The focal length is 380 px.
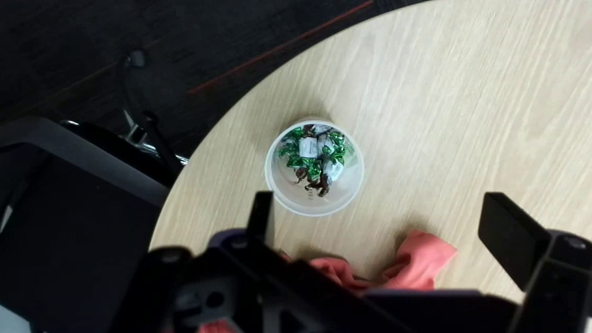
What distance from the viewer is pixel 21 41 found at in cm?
115.3

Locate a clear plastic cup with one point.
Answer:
(296, 200)

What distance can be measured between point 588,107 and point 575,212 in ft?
0.444

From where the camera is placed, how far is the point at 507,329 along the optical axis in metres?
0.076

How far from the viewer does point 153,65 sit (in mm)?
1161

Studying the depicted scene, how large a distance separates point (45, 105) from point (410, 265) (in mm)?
1221

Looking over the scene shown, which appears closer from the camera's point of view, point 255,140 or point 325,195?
point 325,195

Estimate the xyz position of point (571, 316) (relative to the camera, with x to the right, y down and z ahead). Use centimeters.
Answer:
(5.7, 3.1, 7.9)

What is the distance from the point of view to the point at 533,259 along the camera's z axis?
12.3 cm

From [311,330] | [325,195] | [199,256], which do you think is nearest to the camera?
[311,330]

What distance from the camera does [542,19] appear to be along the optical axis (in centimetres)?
42.5

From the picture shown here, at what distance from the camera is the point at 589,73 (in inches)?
17.24

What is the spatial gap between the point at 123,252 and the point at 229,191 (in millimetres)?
451

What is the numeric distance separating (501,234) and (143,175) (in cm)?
55.4

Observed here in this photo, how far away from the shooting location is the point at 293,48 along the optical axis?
1135mm

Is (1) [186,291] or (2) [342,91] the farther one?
(2) [342,91]

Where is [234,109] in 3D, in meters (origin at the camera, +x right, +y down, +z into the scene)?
(-0.073, -0.069, 0.460)

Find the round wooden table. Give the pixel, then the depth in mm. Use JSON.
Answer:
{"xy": [447, 104], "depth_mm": 458}

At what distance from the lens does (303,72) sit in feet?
1.481
